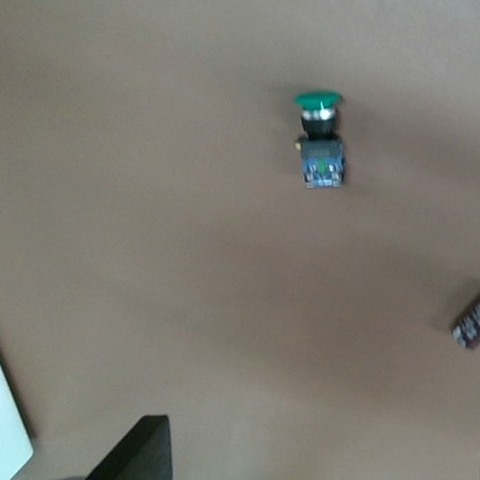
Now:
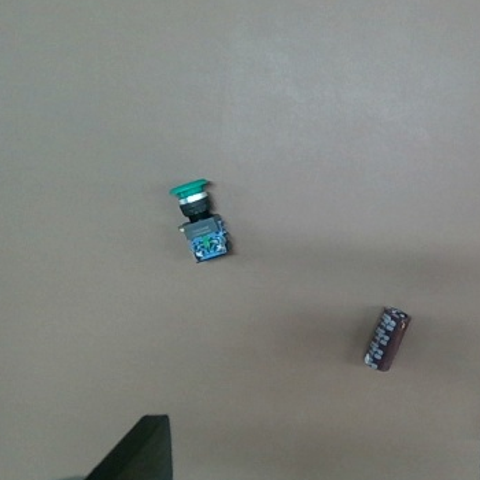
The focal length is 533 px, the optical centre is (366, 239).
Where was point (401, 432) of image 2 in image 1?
[463, 405]
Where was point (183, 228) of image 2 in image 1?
[299, 143]
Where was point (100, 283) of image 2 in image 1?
[194, 175]
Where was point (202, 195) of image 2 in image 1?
[330, 113]
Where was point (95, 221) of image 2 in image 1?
[202, 106]
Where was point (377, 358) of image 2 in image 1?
[468, 337]
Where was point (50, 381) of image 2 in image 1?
[122, 259]
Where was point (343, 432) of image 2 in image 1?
[405, 389]
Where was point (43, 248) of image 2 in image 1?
[140, 121]
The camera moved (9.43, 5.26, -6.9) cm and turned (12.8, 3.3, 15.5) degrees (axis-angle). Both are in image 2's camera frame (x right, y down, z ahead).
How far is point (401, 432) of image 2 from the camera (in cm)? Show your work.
Same point in image 1: (463, 405)
Lens distortion: small
Corrected for the turn = (463, 405) rotated by (-12.8, -3.3, -15.5) degrees = (501, 511)
Shift in x = 501 − 401 = 100 px
Pixels from centre = 501 − 366 = 135 px
Depth = (focal length × move right − pixels from centre × move ahead) ÷ shift = (533 × 9.43 − 135 × (-6.9)) ÷ 100 = (5026.19 − (-931.5)) ÷ 100 = 5957.69 ÷ 100 = 59.6 cm
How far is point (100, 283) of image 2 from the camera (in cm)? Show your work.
Same point in image 1: (194, 175)
Lens distortion: small
Corrected for the turn = (194, 175) rotated by (-12.8, -3.3, -15.5) degrees = (163, 347)
Shift in y = 347 − 283 = 64 px
Pixels from centre = 347 − 239 = 108 px
Depth = (focal length × move down − pixels from centre × move ahead) ÷ shift = (533 × 5.26 − 108 × (-6.9)) ÷ 64 = (2803.58 − (-745.2)) ÷ 64 = 3548.78 ÷ 64 = 55.4 cm
